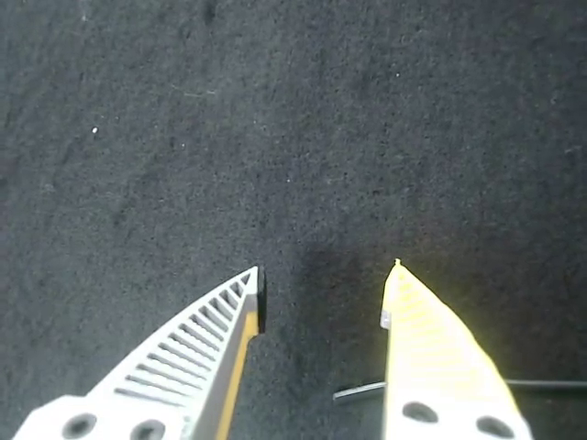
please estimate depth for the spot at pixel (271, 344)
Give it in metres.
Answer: 0.142
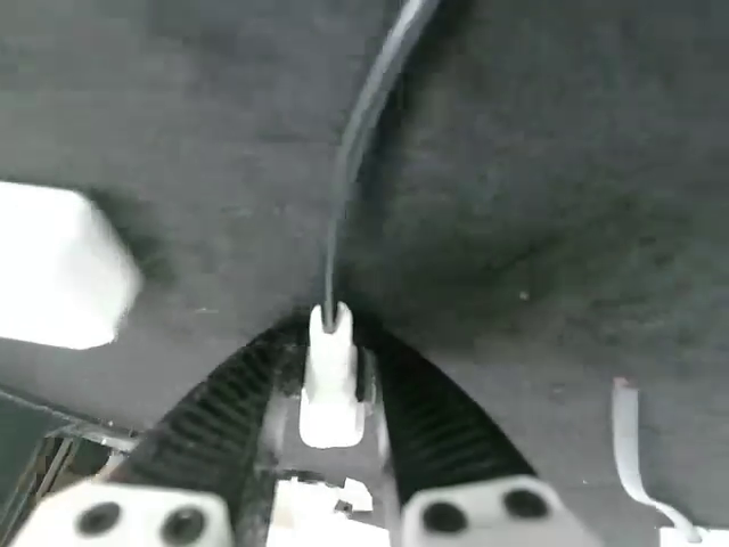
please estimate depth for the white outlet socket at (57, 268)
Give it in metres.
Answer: 0.093
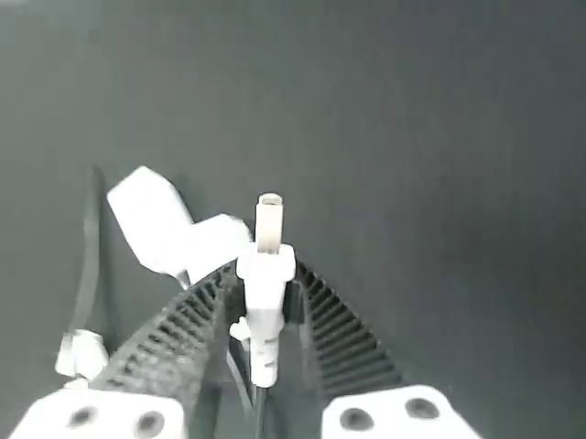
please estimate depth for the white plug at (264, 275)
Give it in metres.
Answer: 0.117
